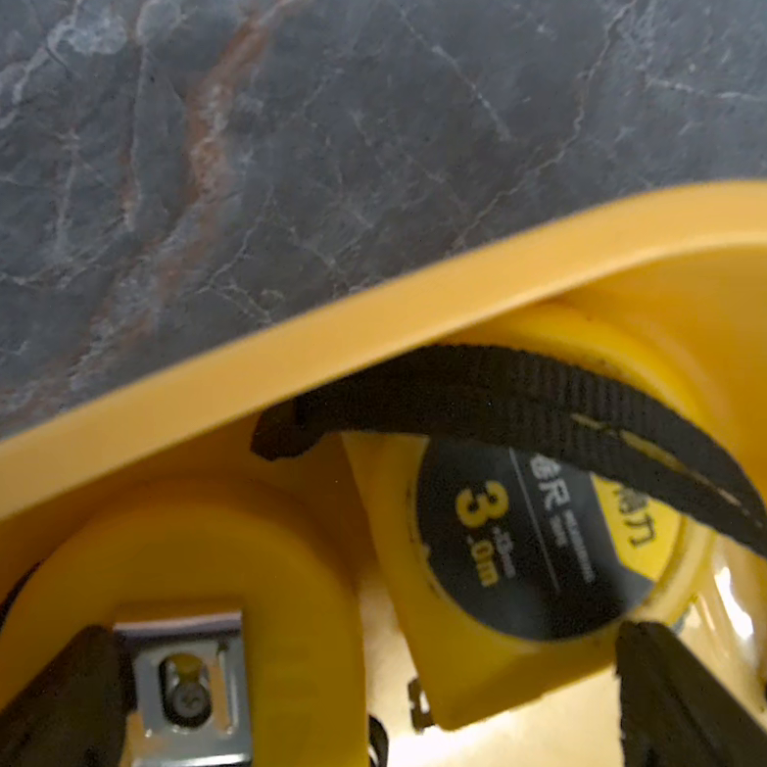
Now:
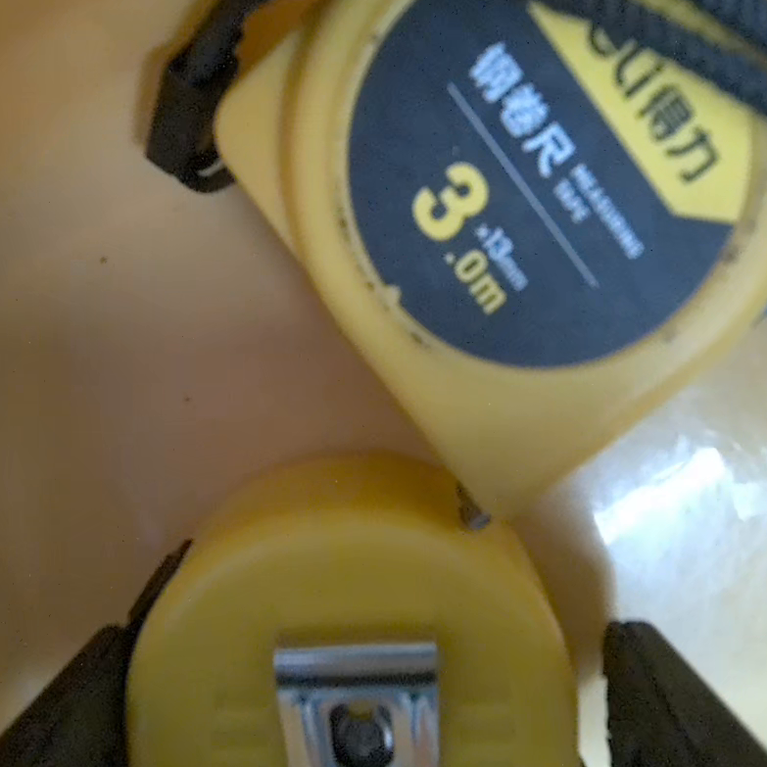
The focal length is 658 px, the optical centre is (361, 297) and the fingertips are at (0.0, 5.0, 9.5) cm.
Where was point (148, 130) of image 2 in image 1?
[254, 436]
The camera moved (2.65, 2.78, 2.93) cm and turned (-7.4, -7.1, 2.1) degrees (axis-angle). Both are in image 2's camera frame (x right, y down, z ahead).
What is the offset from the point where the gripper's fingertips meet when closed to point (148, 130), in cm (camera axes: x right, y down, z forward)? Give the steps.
Match in image 1: (254, 436)
Lens distortion: small, but non-square pixels can throw off triangulation
Depth ≈ 9.1 cm
Right of the camera = (x − centre x) × depth / focal length = (148 − 361) × 9.1 / 658 = -2.9 cm
Down from the camera = (y − centre y) × depth / focal length = (130 − 297) × 9.1 / 658 = -2.3 cm
Offset = (right, down, depth) − fingertips = (-2.9, -2.3, 9.1) − (0.0, 5.0, 9.5) = (-2.9, -7.3, -0.4) cm
Is that point where the fingertips would close? no
